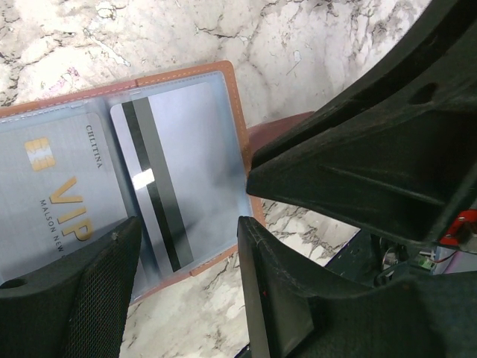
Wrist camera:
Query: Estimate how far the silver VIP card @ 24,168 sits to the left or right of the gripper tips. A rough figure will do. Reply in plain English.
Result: Something like 59 millimeters left.
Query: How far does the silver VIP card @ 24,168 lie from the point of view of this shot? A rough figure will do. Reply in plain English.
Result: Maybe 117 millimeters.
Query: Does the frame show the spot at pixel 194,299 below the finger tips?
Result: Yes.
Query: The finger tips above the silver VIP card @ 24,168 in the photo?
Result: No.
